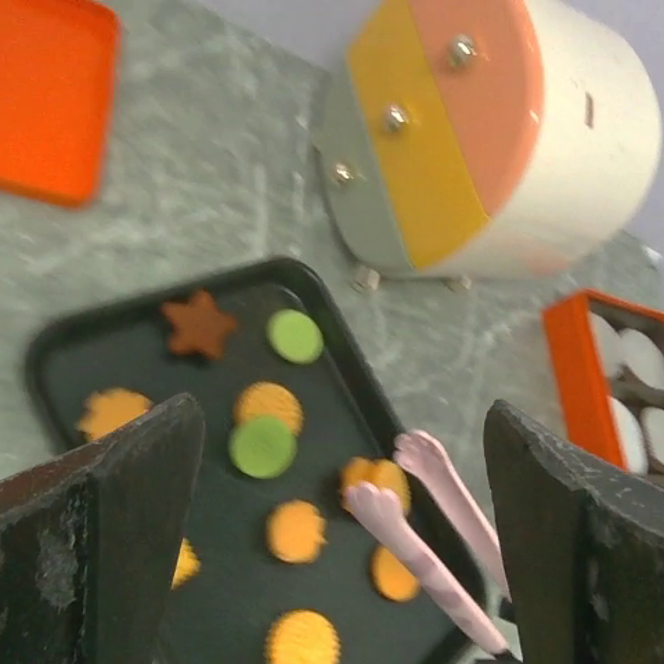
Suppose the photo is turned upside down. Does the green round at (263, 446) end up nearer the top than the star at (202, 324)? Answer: Yes
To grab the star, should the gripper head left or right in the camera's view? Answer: Left
